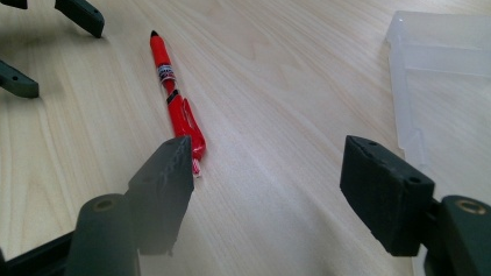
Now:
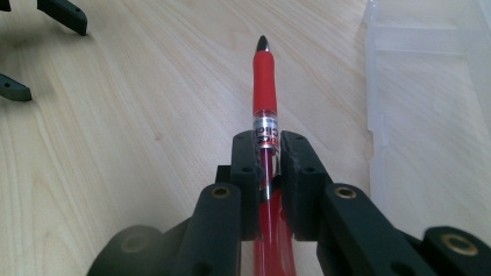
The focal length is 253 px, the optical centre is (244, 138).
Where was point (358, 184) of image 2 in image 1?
hidden
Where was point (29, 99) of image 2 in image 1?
[36, 96]
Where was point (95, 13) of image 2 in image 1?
[112, 17]
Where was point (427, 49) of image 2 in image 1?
[454, 70]
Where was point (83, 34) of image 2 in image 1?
[97, 36]
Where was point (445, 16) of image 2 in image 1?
[469, 40]
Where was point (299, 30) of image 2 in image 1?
[321, 45]
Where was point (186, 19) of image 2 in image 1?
[205, 28]
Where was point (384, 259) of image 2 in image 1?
on the gripper
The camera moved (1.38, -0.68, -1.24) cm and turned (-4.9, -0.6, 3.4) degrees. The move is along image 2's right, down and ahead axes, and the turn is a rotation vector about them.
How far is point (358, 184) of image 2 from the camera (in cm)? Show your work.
Same point in image 1: hidden, so can't triangulate
Depth ≈ 14.1 cm
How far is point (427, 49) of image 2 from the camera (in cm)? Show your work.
Same point in image 1: (454, 70)
Lens distortion: small
With the camera's turn undone = (454, 70) rotated by (4.9, 0.6, -3.4) degrees = (460, 32)
Parallax in x = 460 - 427 = 33 px
Pixels from centre = 460 - 244 = 216 px
Depth = (focal length × move right - pixels from centre × move ahead) / parallax = (253 × 1.38 - 216 × (-1.24)) / 33 = (349.14 - (-267.84)) / 33 = 616.98 / 33 = 18.7 cm
